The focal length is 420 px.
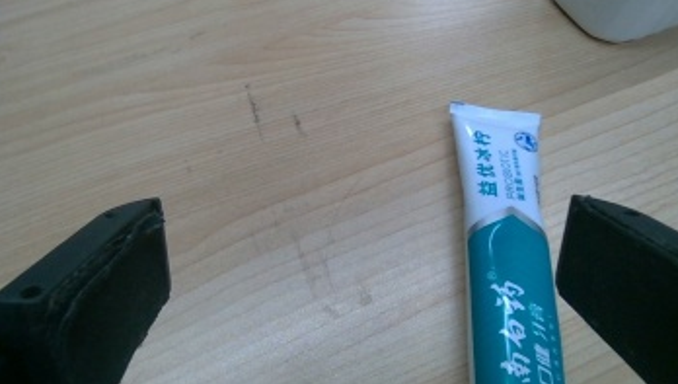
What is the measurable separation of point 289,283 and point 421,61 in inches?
5.91

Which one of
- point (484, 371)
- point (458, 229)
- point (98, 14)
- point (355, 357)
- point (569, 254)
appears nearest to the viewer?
point (569, 254)

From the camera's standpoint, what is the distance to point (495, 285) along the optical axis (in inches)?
6.57

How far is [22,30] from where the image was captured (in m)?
0.28

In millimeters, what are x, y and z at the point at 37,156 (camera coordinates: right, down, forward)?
(-171, -20, 230)

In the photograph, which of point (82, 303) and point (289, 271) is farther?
point (289, 271)

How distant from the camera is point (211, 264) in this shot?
0.651 ft

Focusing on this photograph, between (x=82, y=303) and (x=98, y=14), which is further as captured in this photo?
(x=98, y=14)

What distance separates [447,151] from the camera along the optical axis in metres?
0.22

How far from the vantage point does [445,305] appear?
186 millimetres

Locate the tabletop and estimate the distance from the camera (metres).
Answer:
(197, 53), 0.261 metres

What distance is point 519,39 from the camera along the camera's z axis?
25.6 cm

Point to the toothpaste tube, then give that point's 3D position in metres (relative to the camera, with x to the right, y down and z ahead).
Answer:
(509, 277), at (0.066, 0.034, 0.169)

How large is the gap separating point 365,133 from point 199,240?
0.10m

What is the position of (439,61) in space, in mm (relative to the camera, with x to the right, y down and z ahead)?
(59, -77, 250)

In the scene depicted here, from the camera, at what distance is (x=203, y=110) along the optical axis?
241 mm

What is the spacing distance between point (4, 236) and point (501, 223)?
24.2 cm

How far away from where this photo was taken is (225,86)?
0.814 ft

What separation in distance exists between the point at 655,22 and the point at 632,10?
19mm
